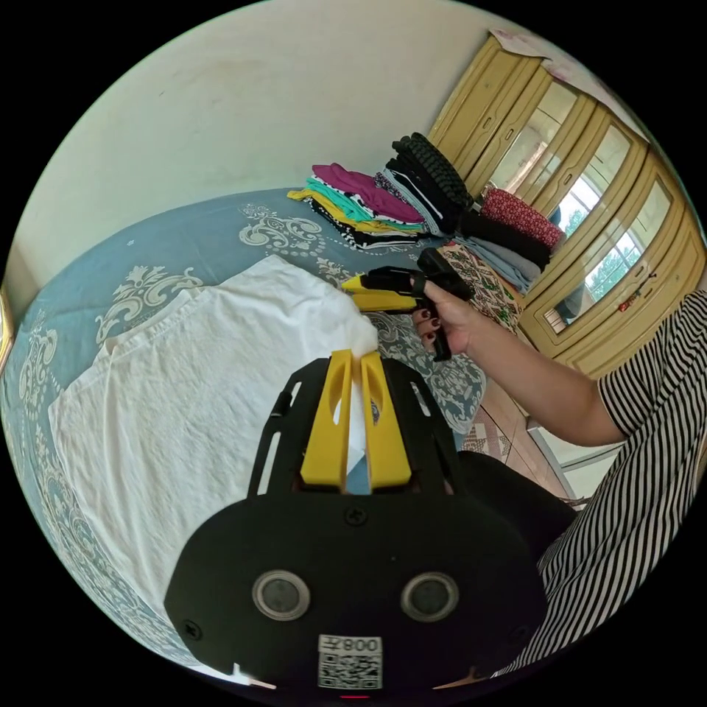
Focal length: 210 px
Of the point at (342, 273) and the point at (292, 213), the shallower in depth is the point at (342, 273).
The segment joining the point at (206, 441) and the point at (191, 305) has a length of 21.7 centimetres.
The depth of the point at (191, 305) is 26.7 centimetres.
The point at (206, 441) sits 19.7 centimetres from the camera.
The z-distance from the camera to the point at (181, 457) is 17.5 centimetres.
